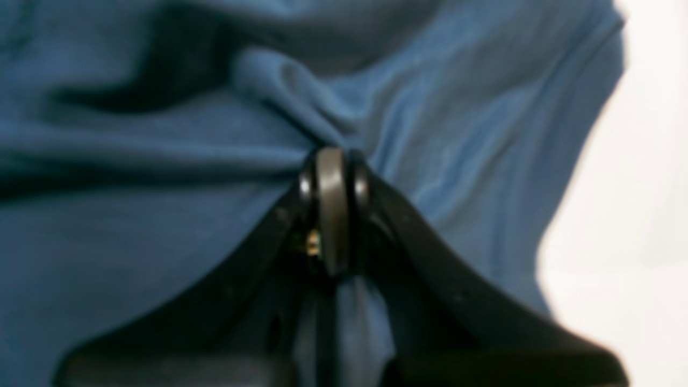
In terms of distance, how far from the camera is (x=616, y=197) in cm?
14.5

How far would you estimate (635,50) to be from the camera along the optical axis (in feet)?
0.488

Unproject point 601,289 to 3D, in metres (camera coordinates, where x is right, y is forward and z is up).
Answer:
(0.126, 0.143, -0.047)

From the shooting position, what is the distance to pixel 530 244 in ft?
0.420

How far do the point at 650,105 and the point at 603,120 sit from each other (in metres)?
0.031

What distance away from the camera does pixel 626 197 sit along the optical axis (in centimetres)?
14.6

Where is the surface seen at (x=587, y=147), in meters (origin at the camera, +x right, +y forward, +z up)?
(0.117, 0.141, 0.022)

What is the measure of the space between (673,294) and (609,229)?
0.054m

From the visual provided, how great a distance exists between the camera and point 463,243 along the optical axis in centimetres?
11.9

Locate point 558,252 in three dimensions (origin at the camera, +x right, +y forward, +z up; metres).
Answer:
(0.102, 0.140, -0.028)

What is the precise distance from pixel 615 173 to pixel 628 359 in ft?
0.305

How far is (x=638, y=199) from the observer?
14.7cm

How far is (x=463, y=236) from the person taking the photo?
4.69 inches

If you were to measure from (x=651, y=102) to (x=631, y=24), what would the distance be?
0.139 feet

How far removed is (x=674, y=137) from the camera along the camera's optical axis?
0.151 metres

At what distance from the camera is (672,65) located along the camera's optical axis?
0.152m

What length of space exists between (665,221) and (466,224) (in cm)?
12.0
